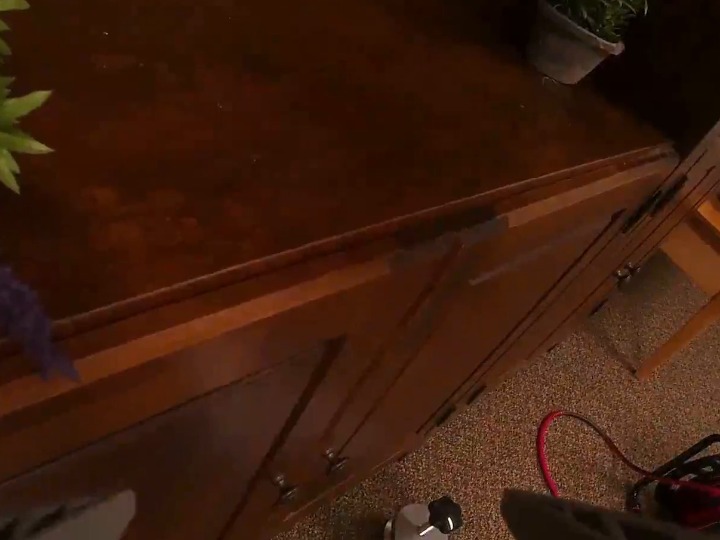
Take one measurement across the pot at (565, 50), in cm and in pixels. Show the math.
True size: about 5.3 cm
Opposite edges: (549, 76), (579, 26)
Size in pixels = sqrt((579 - 549)^2 + (76 - 26)^2) = 58 px
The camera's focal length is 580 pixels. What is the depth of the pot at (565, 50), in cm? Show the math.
Depth = focal length * true size / size in pixels = 580 * 5.3 / 58 = 53.0 cm
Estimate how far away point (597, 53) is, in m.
0.514
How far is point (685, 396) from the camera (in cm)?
160.6
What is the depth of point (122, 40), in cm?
34.4
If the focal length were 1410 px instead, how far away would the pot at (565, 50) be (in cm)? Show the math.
Depth = focal length * true size / size in pixels = 1410 * 5.3 / 58 = 128.8 cm
